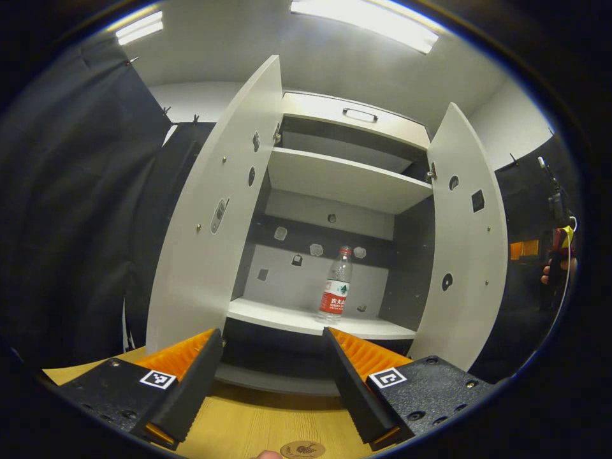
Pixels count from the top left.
Query: between the point at (x=201, y=143) and the point at (x=406, y=253) which is further from camera
A: the point at (x=406, y=253) B: the point at (x=201, y=143)
Result: B
Query: Next: the point at (x=354, y=109) or the point at (x=120, y=227), which is closer to the camera?
A: the point at (x=354, y=109) B: the point at (x=120, y=227)
Result: A
Query: What's the straight distance from the point at (x=201, y=143) over to the point at (x=120, y=227)?
A: 126 centimetres B: 68 centimetres C: 233 centimetres
Result: B
Query: From where this photo was taken, how far away is the point at (x=301, y=245)?
A: 70 centimetres B: 31 centimetres C: 46 centimetres
Result: A
